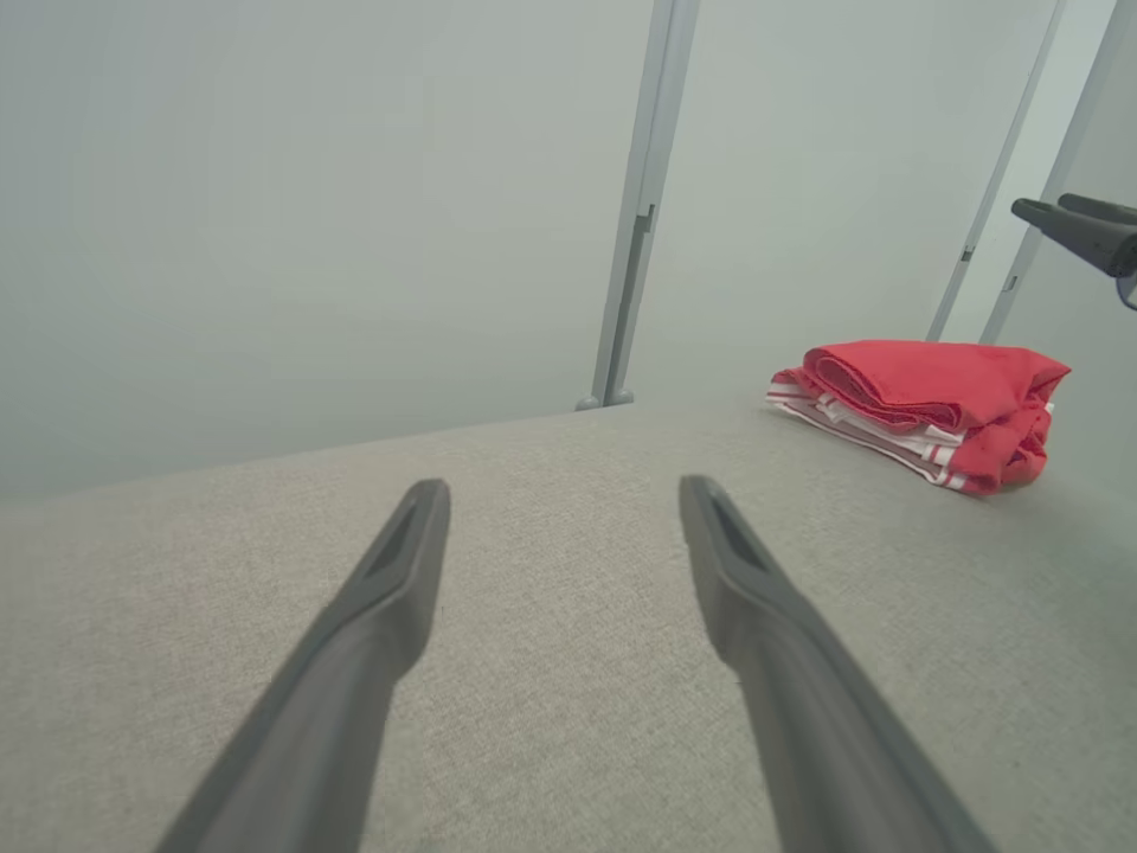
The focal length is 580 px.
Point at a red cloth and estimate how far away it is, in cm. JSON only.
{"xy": [971, 389], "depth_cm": 45.8}
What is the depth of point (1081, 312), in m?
1.107
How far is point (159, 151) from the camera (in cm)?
48.8
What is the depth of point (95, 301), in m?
0.507
